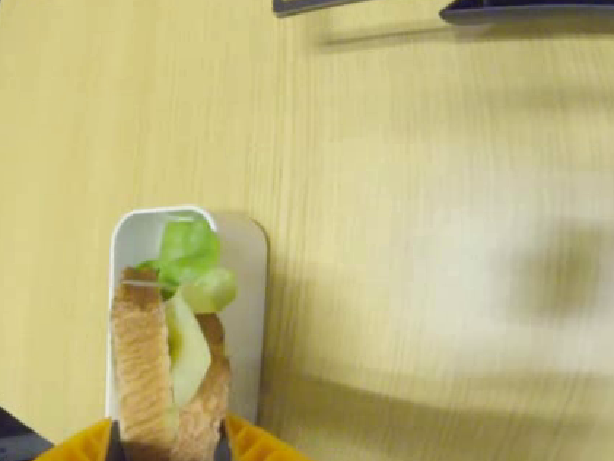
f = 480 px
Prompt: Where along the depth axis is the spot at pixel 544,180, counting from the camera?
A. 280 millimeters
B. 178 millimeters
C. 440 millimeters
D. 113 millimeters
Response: B.

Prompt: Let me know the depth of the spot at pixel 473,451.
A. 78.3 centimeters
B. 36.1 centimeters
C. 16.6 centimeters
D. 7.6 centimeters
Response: C.

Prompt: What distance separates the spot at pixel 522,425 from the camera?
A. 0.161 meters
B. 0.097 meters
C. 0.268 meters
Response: A.

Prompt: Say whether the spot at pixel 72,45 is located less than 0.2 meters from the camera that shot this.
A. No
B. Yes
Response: A.

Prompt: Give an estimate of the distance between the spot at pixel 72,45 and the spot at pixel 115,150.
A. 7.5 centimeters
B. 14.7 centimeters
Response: B.

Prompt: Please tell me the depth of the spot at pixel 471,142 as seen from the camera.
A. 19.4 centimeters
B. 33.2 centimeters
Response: A.

